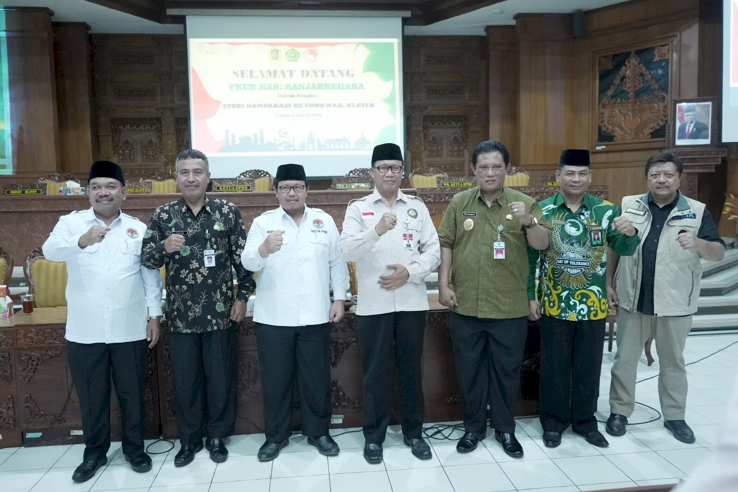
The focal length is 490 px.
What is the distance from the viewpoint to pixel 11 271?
12.2 feet

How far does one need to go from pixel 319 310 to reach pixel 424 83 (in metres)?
7.20

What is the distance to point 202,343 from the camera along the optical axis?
2588 millimetres

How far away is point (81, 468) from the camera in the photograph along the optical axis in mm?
2439

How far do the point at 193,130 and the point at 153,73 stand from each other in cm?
178

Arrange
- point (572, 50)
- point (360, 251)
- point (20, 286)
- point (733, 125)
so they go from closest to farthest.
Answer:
point (360, 251) → point (20, 286) → point (733, 125) → point (572, 50)

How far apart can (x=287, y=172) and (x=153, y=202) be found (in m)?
3.44

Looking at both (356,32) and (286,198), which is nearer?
(286,198)

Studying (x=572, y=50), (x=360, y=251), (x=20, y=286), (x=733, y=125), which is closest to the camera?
(x=360, y=251)

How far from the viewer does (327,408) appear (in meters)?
2.72

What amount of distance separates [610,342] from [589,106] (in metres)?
5.21

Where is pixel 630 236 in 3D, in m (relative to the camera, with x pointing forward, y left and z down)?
(2.59, -1.37, -0.05)

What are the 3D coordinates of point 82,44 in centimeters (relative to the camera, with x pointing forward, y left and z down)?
(790, 459, -323)

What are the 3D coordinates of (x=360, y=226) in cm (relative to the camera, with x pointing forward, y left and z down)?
(262, 5, -10)

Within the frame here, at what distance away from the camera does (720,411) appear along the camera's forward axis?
311 centimetres

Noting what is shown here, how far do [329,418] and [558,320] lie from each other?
1.37 meters

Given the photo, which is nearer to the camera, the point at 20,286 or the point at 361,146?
the point at 20,286

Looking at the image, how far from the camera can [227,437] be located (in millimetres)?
2822

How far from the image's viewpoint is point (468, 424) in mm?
2693

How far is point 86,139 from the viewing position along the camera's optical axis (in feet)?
26.5

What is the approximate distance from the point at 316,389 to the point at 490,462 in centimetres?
98

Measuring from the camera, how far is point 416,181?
269 inches

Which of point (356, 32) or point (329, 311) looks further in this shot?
point (356, 32)
